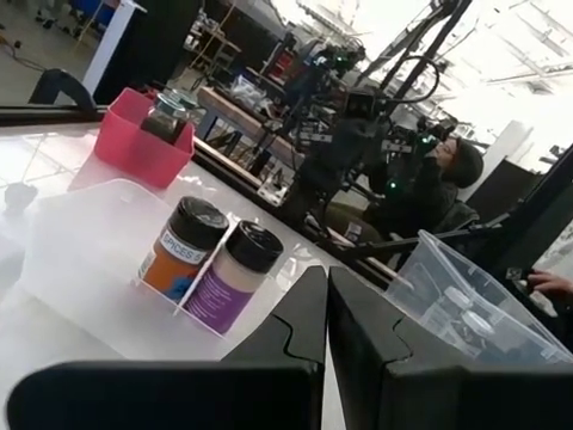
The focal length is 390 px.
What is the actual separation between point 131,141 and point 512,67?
4461 mm

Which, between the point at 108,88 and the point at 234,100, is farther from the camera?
the point at 108,88

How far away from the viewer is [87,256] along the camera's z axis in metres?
0.28

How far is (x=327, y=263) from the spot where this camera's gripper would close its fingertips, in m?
0.62

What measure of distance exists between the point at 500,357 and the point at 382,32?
3.93 metres

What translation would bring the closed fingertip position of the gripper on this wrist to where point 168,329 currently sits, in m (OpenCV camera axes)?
(-0.095, 0.060, 0.163)

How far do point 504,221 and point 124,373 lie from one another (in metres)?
0.83

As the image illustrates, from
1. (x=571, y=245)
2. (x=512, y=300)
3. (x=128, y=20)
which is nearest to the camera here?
(x=512, y=300)

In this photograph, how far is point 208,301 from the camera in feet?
1.07

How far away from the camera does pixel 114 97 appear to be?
9.359 feet

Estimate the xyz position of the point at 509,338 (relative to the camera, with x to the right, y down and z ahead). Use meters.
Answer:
(0.300, 0.167, 0.511)

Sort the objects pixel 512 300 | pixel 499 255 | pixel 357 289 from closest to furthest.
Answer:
1. pixel 357 289
2. pixel 512 300
3. pixel 499 255

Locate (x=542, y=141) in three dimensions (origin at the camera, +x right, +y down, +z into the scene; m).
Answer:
(2.589, -0.743, 3.834)

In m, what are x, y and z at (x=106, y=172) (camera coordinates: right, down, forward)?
(-0.238, -0.056, 0.516)

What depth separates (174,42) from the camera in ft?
9.78

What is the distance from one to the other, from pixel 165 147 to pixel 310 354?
0.53 m

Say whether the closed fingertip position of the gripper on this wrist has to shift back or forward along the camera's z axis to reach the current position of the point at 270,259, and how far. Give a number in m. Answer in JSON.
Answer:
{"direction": "forward", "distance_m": 0.202}

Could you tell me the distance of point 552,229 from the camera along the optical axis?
3.03m

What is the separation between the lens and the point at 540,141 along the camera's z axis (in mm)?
3839

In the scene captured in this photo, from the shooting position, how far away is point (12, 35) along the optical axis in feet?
11.06

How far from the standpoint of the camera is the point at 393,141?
0.60 m

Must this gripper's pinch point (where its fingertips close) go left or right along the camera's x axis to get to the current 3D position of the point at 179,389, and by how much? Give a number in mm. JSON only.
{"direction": "left", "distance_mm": 22}

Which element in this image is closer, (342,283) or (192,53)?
(342,283)

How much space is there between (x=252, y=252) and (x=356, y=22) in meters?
4.15

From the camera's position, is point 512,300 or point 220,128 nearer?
point 512,300

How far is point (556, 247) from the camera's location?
2.90 meters

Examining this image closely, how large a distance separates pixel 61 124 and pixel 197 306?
1.279 ft
